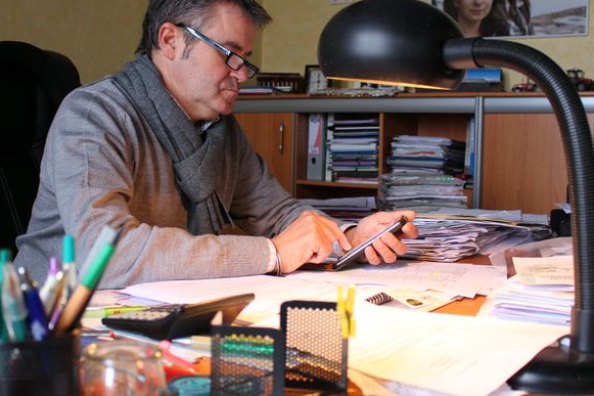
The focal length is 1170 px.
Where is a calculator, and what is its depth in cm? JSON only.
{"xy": [179, 317], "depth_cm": 133.9}
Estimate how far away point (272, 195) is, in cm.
257.6
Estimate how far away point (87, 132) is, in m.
1.951
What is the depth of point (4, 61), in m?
2.161
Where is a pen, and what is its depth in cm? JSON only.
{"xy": [88, 282], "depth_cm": 102.2}
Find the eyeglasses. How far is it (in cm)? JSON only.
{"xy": [229, 54], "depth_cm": 223.9}
